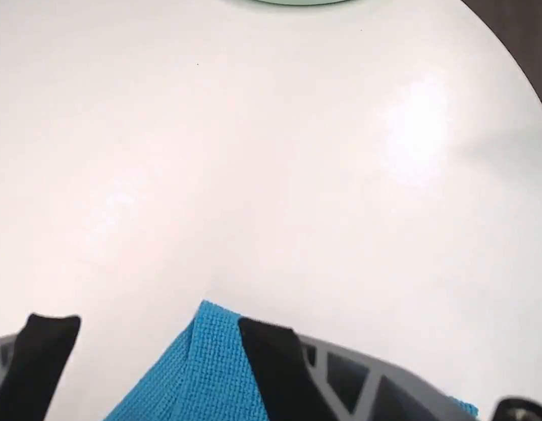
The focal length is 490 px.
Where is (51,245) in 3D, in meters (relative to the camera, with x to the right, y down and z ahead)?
(-0.121, 0.020, 0.260)

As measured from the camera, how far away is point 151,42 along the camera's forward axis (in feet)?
1.257

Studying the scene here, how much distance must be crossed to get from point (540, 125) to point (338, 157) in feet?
0.426

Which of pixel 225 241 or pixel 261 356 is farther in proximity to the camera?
pixel 225 241

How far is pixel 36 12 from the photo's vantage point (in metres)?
0.424

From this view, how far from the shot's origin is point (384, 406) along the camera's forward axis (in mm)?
94

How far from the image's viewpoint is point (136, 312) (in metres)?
0.236

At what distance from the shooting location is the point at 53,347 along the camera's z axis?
98 millimetres

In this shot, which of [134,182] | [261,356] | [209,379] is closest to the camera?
[261,356]

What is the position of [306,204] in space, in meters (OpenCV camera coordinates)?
(0.021, -0.003, 0.279)

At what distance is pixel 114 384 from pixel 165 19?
30.9cm

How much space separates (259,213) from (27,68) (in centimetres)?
24.1

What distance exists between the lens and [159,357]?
0.223 m

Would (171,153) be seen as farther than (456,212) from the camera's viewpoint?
Yes

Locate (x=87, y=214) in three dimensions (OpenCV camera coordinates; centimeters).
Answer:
(-10.5, 0.3, 27.4)

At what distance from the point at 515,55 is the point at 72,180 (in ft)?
5.530

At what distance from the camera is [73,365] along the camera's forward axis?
21.8cm

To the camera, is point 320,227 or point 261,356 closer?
point 261,356

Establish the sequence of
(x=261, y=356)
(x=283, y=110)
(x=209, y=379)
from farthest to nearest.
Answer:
(x=283, y=110), (x=209, y=379), (x=261, y=356)

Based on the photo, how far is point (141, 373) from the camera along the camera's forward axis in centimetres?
21.7

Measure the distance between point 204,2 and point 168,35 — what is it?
0.056 m

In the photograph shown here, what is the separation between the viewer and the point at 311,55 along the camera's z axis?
36.5 centimetres

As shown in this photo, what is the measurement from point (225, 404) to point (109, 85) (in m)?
0.249
